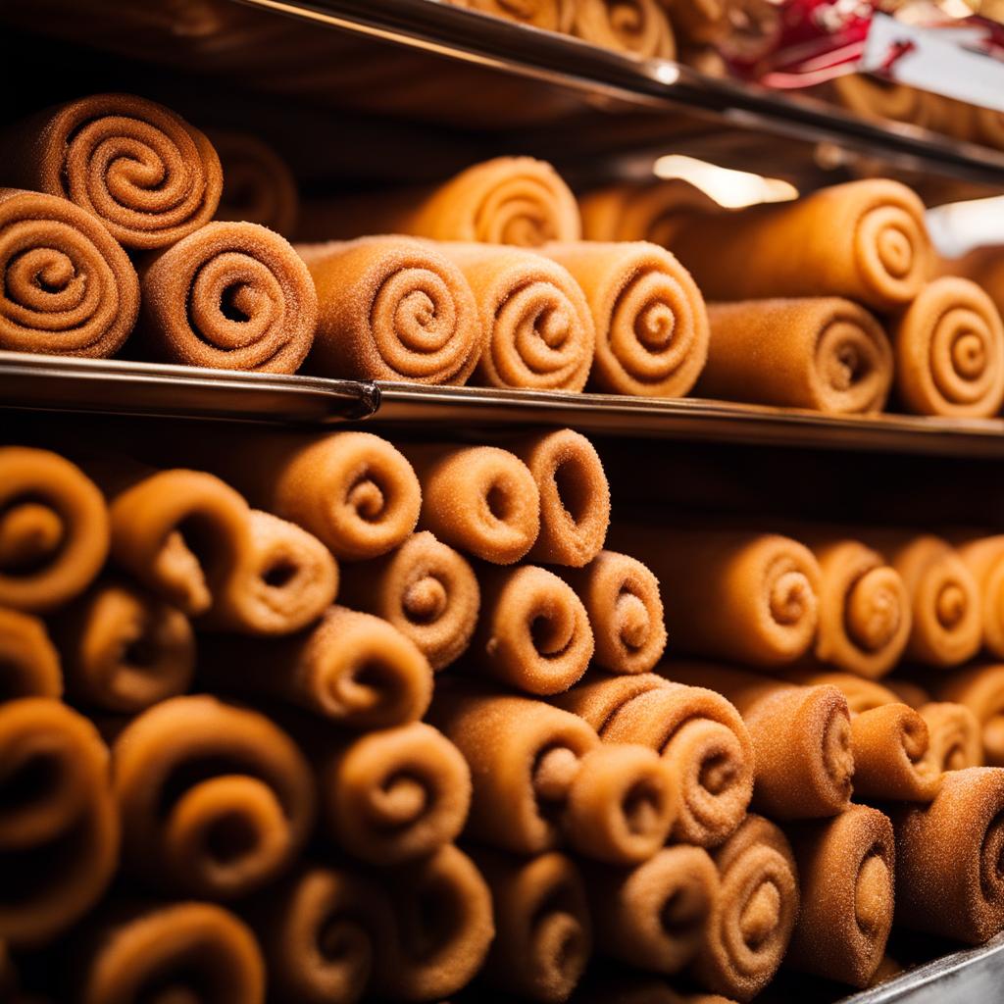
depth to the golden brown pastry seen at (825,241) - 29 inches
